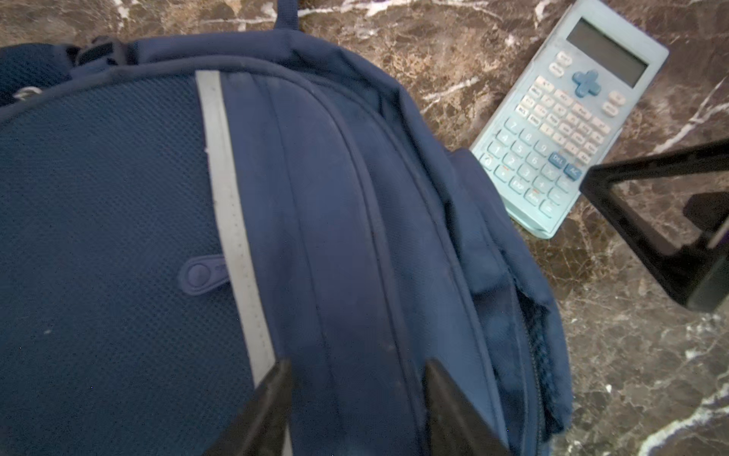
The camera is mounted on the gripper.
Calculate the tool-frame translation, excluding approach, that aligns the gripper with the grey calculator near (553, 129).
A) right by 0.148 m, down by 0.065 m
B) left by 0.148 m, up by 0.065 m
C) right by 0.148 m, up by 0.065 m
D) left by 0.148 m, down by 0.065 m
C) right by 0.148 m, up by 0.065 m
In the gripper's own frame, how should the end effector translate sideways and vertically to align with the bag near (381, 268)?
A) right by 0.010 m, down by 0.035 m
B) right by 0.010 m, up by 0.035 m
B) right by 0.010 m, up by 0.035 m
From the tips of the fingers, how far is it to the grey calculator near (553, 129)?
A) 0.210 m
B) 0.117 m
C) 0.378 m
A) 0.210 m
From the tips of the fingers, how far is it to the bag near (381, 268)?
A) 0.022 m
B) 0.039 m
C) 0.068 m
B) 0.039 m
